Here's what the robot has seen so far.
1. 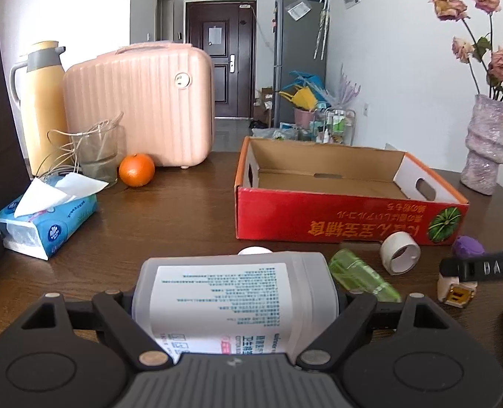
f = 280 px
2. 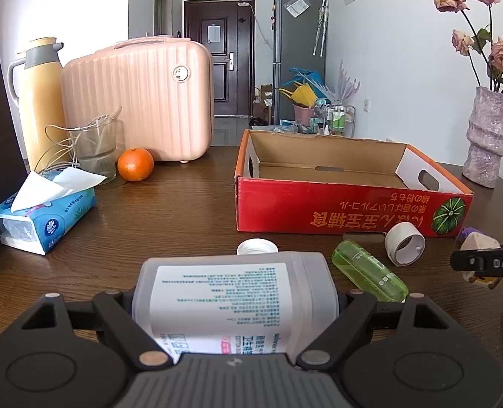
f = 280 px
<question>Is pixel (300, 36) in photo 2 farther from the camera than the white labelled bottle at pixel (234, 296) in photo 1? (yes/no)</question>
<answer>Yes.</answer>
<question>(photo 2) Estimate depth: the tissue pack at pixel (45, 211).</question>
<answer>26.7 centimeters.</answer>
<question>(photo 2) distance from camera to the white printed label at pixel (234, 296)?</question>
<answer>10.0 centimeters.</answer>
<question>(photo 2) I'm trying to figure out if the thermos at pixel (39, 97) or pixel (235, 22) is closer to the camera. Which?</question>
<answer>The thermos at pixel (39, 97).</answer>
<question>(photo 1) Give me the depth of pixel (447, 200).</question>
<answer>35.3 centimeters.</answer>
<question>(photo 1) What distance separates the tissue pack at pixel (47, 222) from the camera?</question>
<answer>26.9 centimeters.</answer>
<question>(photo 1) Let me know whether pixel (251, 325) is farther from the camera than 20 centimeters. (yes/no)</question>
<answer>No.</answer>
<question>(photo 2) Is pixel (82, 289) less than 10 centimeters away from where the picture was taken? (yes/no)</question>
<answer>No.</answer>
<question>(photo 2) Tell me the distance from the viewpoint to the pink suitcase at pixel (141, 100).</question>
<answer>44.8 centimeters.</answer>
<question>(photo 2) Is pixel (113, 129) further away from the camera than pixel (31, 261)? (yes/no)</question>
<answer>Yes.</answer>
